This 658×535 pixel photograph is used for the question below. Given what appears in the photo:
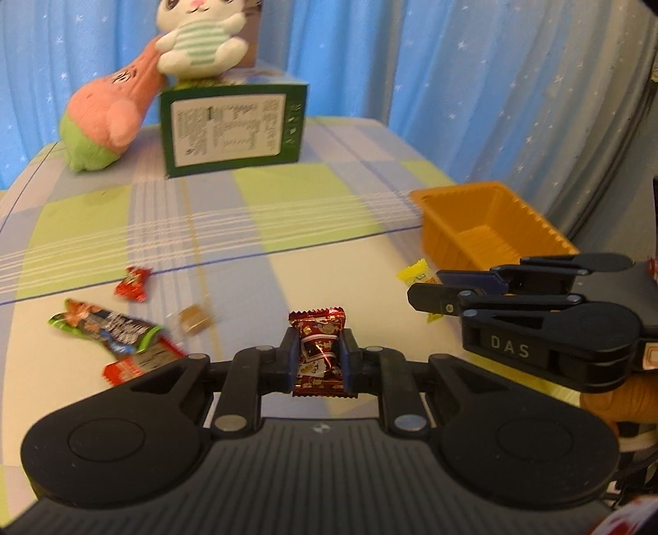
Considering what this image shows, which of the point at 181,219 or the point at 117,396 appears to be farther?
the point at 181,219

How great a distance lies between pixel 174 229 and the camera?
0.32 meters

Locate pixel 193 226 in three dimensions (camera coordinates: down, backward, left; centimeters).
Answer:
(-3.8, -32.6, 14.3)

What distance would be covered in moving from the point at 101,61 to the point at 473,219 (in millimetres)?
867

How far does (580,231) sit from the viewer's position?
962mm

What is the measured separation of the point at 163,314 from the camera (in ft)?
0.80

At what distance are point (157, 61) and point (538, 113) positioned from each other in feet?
3.48

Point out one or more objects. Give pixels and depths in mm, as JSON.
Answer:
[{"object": "tray", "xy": [489, 222], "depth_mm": 430}, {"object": "dark red wrapped candy", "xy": [318, 329], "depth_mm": 152}, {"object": "small red candy", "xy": [132, 283], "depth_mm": 242}, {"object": "white rabbit plush", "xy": [197, 37], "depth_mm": 297}, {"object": "brown candy", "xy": [193, 319], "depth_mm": 237}, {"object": "green box", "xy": [232, 128], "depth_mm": 379}]

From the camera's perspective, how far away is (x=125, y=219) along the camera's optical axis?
12.36 inches

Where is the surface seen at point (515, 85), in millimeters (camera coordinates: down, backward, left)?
(-531, -687, -591)

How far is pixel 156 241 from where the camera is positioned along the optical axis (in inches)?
11.79

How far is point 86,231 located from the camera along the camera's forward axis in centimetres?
28.9

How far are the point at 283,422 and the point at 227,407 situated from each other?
1.5 centimetres

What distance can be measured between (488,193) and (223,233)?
14.56 inches

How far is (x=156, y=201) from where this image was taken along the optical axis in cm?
34.5

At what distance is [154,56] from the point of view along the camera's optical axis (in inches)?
14.22

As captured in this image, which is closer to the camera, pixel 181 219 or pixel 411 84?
pixel 181 219

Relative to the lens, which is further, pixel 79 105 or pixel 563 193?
pixel 563 193
